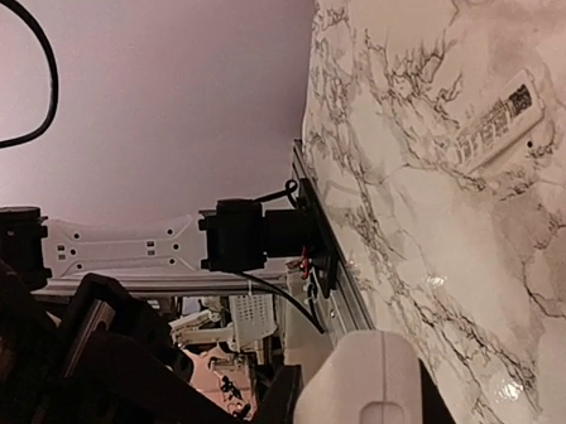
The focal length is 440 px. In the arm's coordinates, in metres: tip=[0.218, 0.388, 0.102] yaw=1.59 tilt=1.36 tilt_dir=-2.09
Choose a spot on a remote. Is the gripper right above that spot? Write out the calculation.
Remote: at (500, 124)
Spot straight below the gripper: (347, 378)
Error right in the picture ≈ -0.066 m (as if seen from straight overhead; perspective puts the point's pixel right of the landing spot)
Error up in the picture ≈ 0.073 m
Picture right, in the arm's axes = (cos(yaw), sin(yaw)) = (cos(1.59), sin(1.59)) = (-0.019, 1.000)
Picture up, in the arm's axes = (-sin(yaw), cos(yaw)) = (-1.000, -0.019)
Move = error right * picture right + error up * picture up = -0.066 * (-0.019, 1.000) + 0.073 * (-1.000, -0.019) = (-0.072, -0.067) m
Target = tip + move = (0.218, 0.388) + (-0.072, -0.067) = (0.146, 0.321) m
Distance to move = sqrt((-0.072)^2 + (-0.067)^2) = 0.098 m
Lined up (within 0.02 m)? 0.098 >= 0.02, so no
